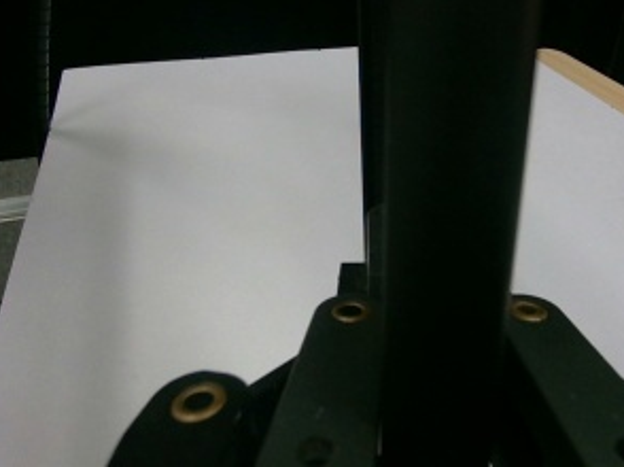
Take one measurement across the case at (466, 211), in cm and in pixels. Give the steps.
Actual span ≈ 1.5 cm
Endpoints: (383, 210), (517, 213)
Span in the image = sqrt((517 - 383)^2 + (213 - 210)^2) = 134 px
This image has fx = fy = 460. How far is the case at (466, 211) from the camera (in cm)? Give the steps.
Depth = focal length * actual span / span in the image = 460 * 1.5 / 134 = 5.1 cm
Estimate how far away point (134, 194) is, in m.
0.304
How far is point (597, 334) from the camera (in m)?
0.241
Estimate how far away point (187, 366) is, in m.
0.212
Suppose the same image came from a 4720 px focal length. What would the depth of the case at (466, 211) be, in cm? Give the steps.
Depth = focal length * actual span / span in the image = 4720 * 1.5 / 134 = 52.8 cm
